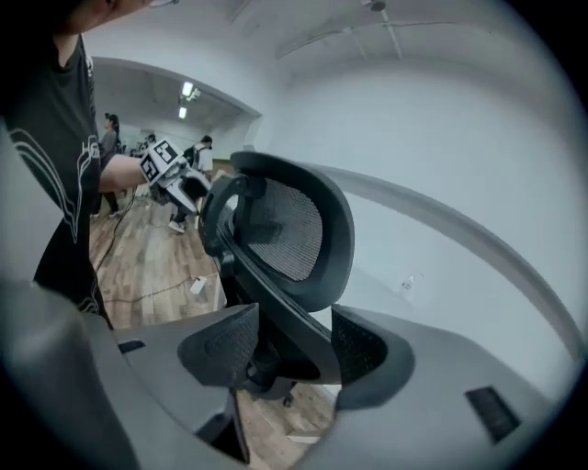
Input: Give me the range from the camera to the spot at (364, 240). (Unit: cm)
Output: Somewhere near 106.5 centimeters.
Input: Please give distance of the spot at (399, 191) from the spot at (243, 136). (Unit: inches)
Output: Somewhere around 118.8 inches.
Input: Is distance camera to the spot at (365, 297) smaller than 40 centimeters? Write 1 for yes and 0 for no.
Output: 0
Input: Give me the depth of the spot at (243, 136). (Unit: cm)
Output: Roughly 246.4 centimeters from the viewpoint.
